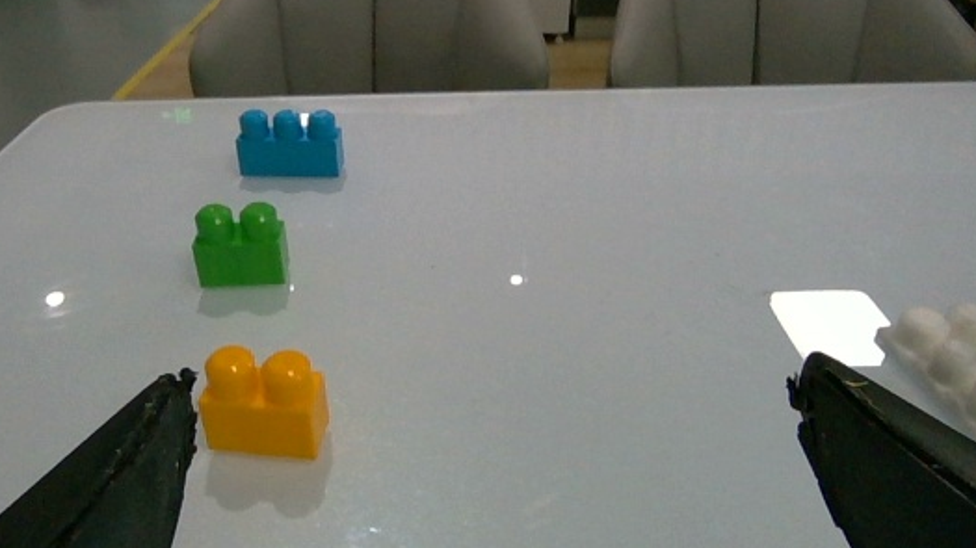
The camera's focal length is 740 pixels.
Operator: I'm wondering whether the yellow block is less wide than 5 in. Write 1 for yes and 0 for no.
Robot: 1
